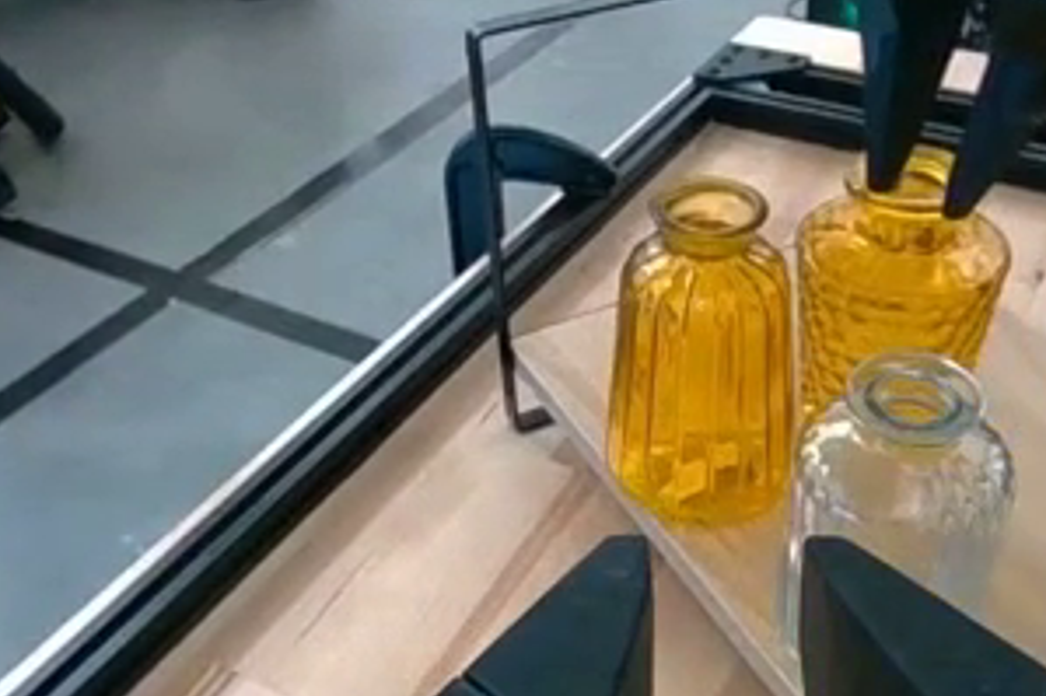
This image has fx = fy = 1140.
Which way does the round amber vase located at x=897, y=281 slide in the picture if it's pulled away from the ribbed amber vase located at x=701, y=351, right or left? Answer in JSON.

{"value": "right"}

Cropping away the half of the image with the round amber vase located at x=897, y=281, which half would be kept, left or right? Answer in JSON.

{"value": "left"}

